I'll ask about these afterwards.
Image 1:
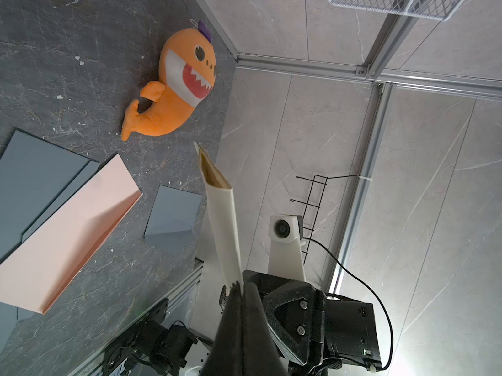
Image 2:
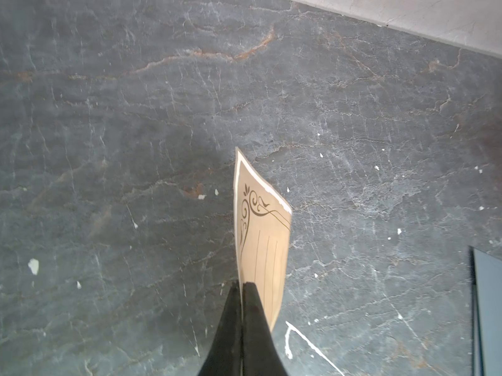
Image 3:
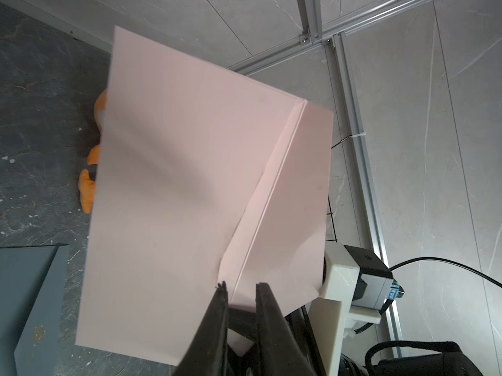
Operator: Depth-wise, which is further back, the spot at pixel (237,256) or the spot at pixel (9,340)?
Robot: The spot at pixel (9,340).
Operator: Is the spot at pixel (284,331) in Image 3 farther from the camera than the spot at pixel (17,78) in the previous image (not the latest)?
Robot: No.
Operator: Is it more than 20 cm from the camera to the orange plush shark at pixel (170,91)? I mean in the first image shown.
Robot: Yes.
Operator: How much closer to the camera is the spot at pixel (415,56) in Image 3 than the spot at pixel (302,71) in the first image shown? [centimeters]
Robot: 14.6 cm.
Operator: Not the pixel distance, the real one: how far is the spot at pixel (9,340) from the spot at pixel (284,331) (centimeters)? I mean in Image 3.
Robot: 37.7 cm.
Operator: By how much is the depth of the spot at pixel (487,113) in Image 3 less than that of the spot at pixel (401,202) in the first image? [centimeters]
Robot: 14.1 cm.
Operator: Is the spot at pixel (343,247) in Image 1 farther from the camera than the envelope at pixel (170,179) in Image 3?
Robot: Yes.
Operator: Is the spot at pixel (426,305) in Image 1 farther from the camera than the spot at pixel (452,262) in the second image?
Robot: Yes.
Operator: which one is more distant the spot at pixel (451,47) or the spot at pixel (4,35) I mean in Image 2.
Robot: The spot at pixel (451,47).
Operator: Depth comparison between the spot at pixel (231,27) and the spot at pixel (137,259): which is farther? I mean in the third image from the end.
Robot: The spot at pixel (231,27).
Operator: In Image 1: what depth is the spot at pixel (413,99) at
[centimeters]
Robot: 63.0 cm.
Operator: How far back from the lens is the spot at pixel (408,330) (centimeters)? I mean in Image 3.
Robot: 62.3 cm.
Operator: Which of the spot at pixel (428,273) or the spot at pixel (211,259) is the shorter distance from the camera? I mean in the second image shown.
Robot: The spot at pixel (211,259).
